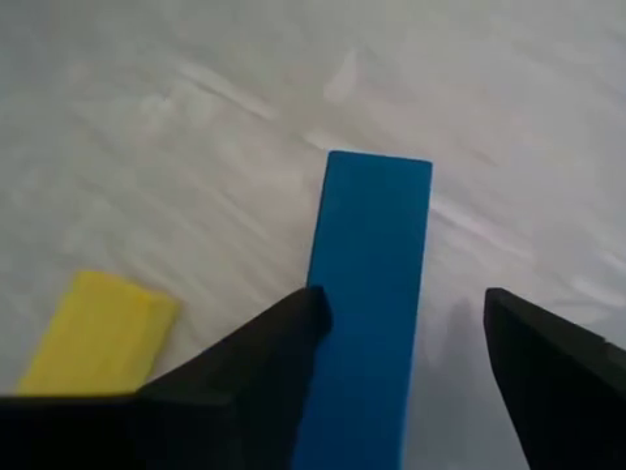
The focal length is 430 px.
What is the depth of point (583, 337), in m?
0.074
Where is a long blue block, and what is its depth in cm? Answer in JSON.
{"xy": [369, 240], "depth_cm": 10.7}
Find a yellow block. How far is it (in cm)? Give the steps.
Position in the image: (111, 321)
Opposite edges: (51, 323), (148, 372)
Apparent size = sqrt((148 - 51)^2 + (372 - 323)^2) = 109 px
Actual size ≈ 2.8 cm
Distance = focal length * actual size / apparent size = 430 * 2.8 / 109 = 11.0 cm
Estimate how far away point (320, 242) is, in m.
0.107
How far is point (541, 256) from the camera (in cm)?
12.8
